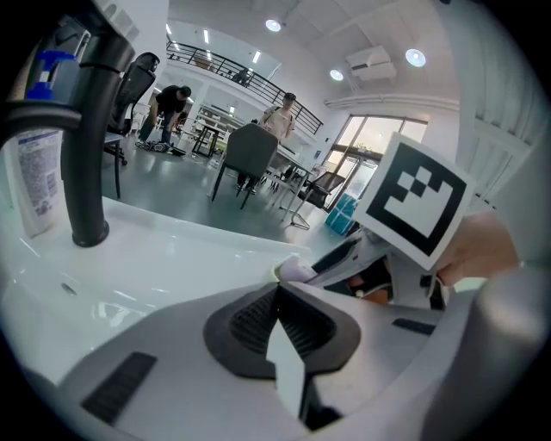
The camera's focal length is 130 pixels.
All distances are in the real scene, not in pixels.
Going straight from the point at x=354, y=144 to the point at x=294, y=210 covers 3.80 m.
The estimated depth of the point at x=240, y=278 from the camera is 0.14 m.
Weighing the point at x=317, y=220 against the point at x=354, y=144 for camera distance, the nearer is the point at x=317, y=220.
Of the point at x=294, y=210 and the point at x=266, y=168, the one sitting further away is the point at x=294, y=210.
In terms of distance to the camera, between the point at x=354, y=159 and the point at x=318, y=230 the larger belongs to the point at x=354, y=159.
